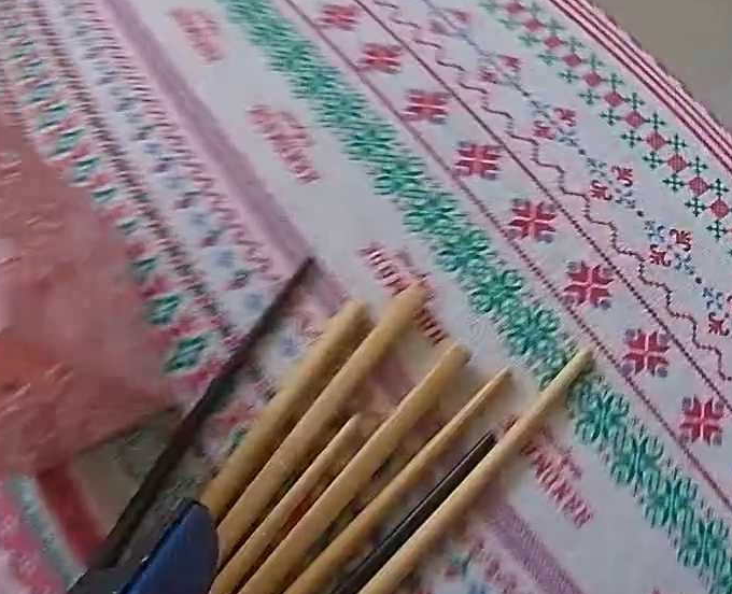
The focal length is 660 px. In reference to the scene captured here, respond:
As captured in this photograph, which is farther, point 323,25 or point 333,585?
point 323,25

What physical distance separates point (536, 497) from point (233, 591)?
0.100 meters

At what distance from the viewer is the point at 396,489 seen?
19.5 centimetres

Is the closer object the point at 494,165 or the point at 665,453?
the point at 665,453

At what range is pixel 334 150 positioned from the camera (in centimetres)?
23.5

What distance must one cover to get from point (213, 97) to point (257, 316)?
93mm

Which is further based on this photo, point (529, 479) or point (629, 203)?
point (629, 203)

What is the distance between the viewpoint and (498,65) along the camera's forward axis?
240mm

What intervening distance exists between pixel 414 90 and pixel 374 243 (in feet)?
0.207

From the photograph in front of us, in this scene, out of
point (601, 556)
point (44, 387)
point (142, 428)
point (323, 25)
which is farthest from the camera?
point (323, 25)

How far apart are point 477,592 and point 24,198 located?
0.549ft

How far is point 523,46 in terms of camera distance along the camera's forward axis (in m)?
0.241

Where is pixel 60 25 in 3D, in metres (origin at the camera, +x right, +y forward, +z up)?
(-0.151, 0.276, 0.128)

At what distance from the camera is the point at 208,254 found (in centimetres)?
22.9

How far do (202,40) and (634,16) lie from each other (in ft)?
1.527

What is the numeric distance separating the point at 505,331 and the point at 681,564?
0.095 m

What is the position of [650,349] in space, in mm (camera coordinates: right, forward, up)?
(91, 200, -17)

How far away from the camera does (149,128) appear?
24.9 cm

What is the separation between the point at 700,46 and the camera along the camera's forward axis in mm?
542

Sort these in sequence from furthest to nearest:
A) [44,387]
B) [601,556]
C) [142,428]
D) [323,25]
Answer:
[323,25]
[142,428]
[601,556]
[44,387]

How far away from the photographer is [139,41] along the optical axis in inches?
10.42

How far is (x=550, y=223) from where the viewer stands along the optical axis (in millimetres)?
218

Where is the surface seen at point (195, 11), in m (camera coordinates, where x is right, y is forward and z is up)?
(-0.078, 0.266, 0.123)
